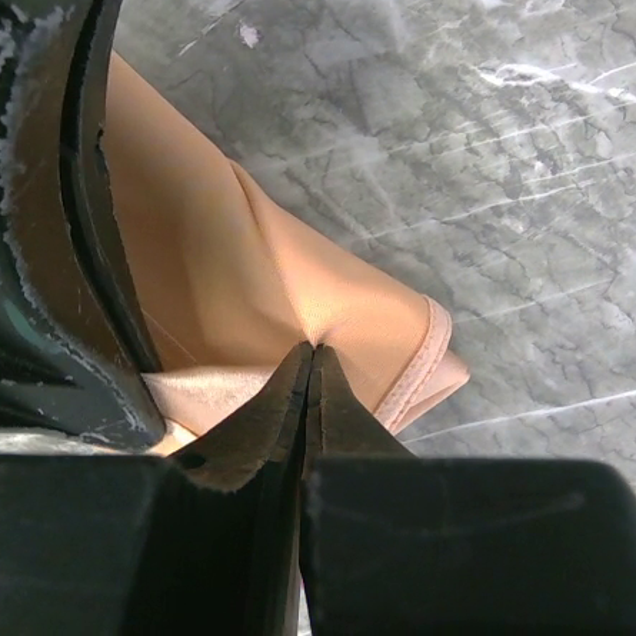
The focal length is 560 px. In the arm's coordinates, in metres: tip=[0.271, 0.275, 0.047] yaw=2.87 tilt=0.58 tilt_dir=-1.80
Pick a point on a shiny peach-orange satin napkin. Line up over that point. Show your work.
Shiny peach-orange satin napkin: at (237, 282)
Spot straight below the gripper: (320, 315)
Offset right in the picture: about -0.019 m
Offset up in the picture: about 0.021 m
Picture right, in the arm's axes = (cos(yaw), sin(yaw)) = (cos(2.87), sin(2.87)) = (-0.963, 0.268)
Picture up, in the arm's axes = (-sin(yaw), cos(yaw)) = (-0.268, -0.963)
Move = offset right * picture right + offset up * picture up = -0.019 * (-0.963, 0.268) + 0.021 * (-0.268, -0.963) = (0.013, -0.025) m
Goal = tip + move = (0.271, 0.275) + (0.013, -0.025) = (0.284, 0.250) m
Distance to move = sqrt(0.013^2 + (-0.025)^2) = 0.028 m
Lined up to begin with (within 0.02 m)? 0.028 >= 0.02, so no
